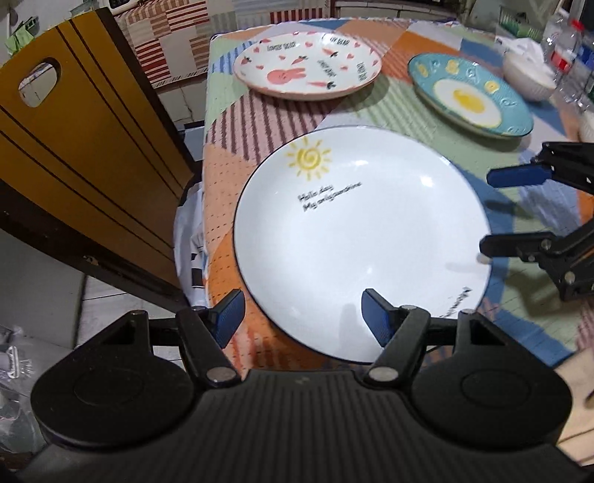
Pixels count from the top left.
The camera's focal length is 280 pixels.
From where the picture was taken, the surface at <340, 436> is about 4 cm away.
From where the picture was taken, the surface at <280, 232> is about 22 cm away.
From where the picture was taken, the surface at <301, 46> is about 37 cm away.
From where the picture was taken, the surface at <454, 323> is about 9 cm away.
